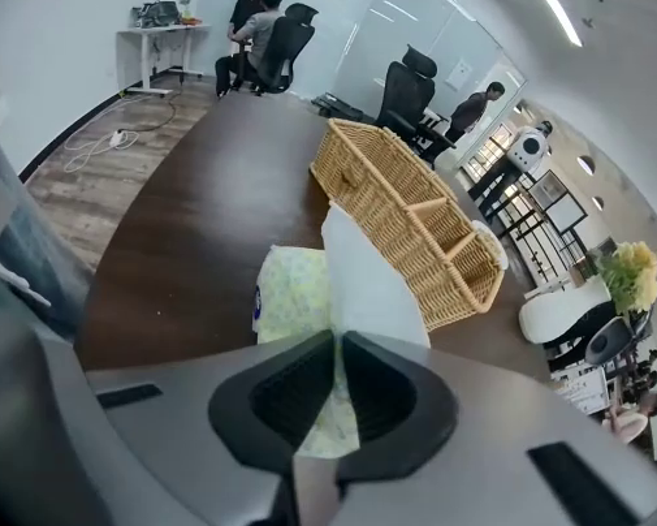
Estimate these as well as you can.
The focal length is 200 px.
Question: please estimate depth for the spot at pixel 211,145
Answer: 246 mm

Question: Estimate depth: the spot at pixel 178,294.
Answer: 154 mm

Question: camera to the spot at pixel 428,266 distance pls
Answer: 175 mm

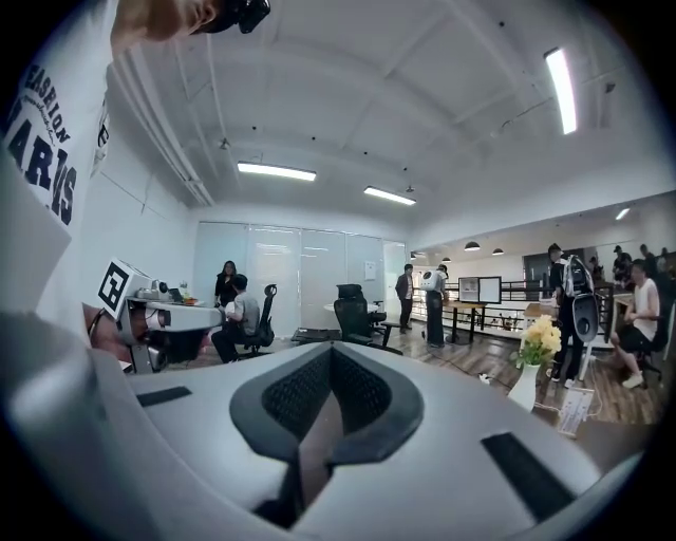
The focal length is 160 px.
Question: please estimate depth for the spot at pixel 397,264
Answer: 4288 mm

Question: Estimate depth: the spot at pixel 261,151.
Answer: 2382 mm

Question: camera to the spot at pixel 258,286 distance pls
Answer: 2970 mm

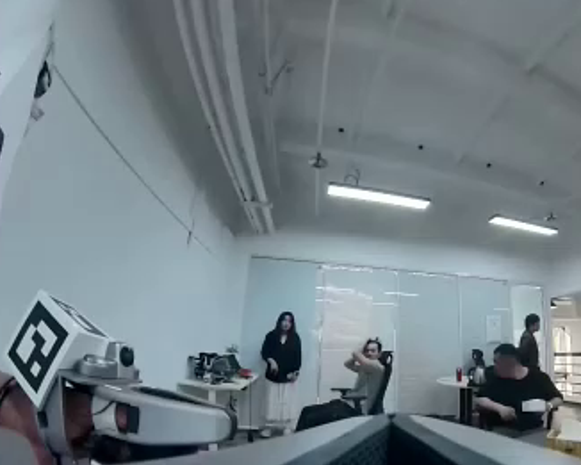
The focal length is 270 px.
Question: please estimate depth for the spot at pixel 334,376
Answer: 3277 mm

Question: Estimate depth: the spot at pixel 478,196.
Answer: 3579 mm

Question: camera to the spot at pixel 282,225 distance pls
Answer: 4116 mm

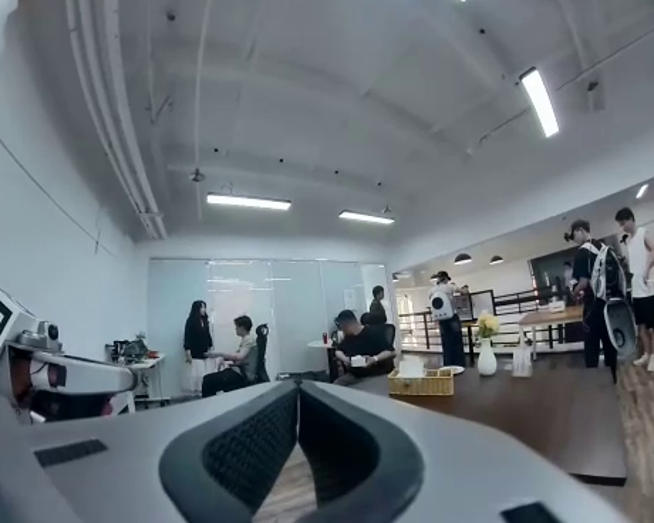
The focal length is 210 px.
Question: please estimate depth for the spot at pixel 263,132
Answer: 2747 mm

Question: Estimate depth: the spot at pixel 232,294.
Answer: 3465 mm

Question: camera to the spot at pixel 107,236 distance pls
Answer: 1854 mm

